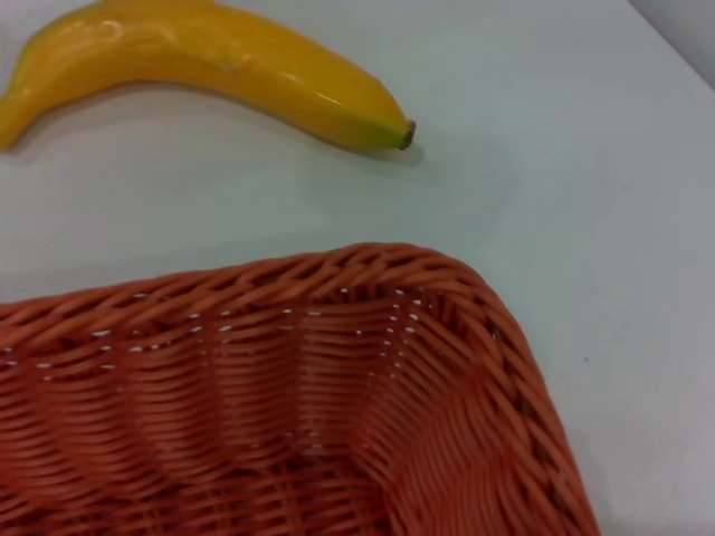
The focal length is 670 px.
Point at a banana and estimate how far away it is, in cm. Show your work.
Pixel: (213, 61)
Endpoints: (12, 76), (370, 74)
Span in pixels = √((370 - 12)² + (76 - 74)²) = 358 px
Real span ≈ 15.2 cm
Distance from the camera = focal length · real span / span in pixels = 670 · 15.2 / 358 = 28.4 cm
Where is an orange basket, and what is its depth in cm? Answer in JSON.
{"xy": [335, 423], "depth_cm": 22.6}
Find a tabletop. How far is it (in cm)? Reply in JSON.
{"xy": [537, 180], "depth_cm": 31.9}
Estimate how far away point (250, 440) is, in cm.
22.2
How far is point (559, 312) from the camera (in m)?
0.28
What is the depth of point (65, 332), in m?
0.17
